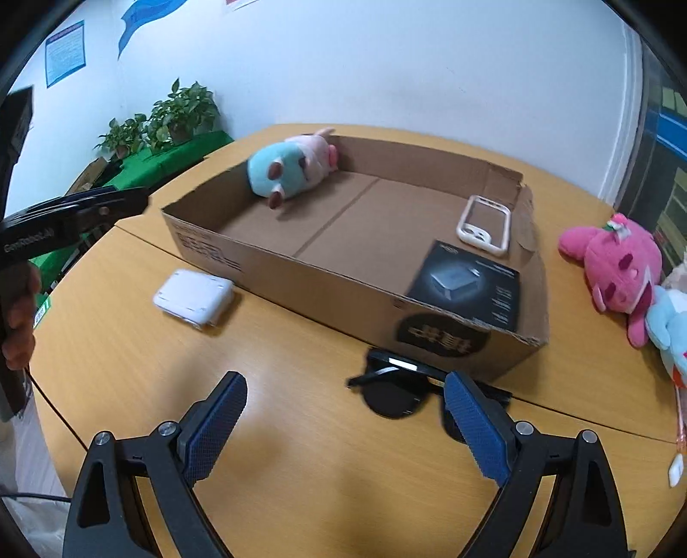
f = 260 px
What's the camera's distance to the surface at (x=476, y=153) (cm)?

Somewhere near 60.5 cm.

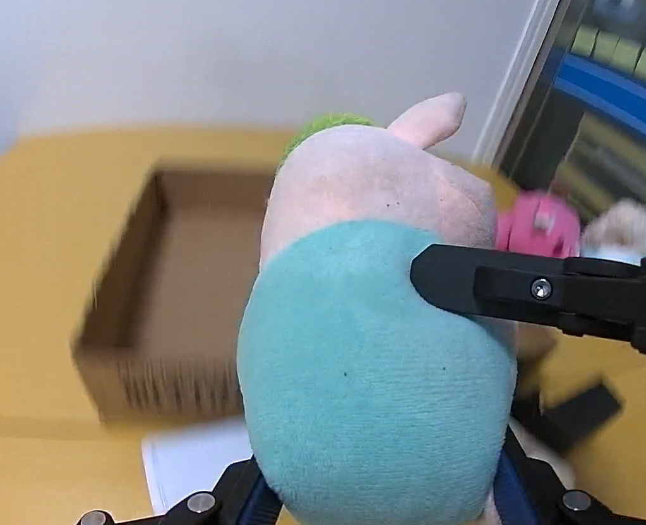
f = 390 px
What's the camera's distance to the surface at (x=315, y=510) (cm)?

Somewhere near 8.4 cm.

